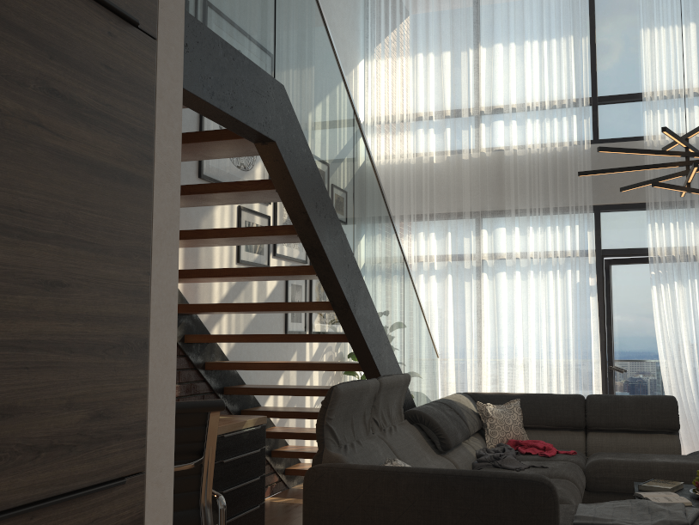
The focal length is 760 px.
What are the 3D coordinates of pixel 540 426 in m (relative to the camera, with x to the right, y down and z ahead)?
(1.42, 1.22, 5.60)

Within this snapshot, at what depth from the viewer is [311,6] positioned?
374cm

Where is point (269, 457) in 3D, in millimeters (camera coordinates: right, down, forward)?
(-603, 1468, 5763)

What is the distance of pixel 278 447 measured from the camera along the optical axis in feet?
19.4

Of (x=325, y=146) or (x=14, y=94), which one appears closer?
(x=14, y=94)

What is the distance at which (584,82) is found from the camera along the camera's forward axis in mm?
7368

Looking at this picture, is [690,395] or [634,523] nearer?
[634,523]

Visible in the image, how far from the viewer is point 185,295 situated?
15.6ft

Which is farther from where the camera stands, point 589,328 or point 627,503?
point 589,328

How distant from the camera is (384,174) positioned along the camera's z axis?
7.95m

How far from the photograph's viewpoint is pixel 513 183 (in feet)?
24.7

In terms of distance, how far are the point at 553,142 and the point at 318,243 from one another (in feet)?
15.0

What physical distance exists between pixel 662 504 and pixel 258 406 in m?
3.07

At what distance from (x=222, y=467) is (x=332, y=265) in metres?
1.18

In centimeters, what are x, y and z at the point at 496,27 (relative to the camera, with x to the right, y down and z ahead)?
(153, -243, 785)

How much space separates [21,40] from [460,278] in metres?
6.36

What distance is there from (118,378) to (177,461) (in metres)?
0.71

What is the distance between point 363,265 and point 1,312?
9.64ft

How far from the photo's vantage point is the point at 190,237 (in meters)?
3.88

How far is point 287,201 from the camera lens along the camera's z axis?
3.46 meters

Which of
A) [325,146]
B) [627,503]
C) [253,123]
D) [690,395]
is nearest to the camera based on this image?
[253,123]

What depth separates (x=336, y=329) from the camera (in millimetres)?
7190

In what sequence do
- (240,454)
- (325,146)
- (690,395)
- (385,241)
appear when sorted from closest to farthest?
(325,146) < (240,454) < (385,241) < (690,395)
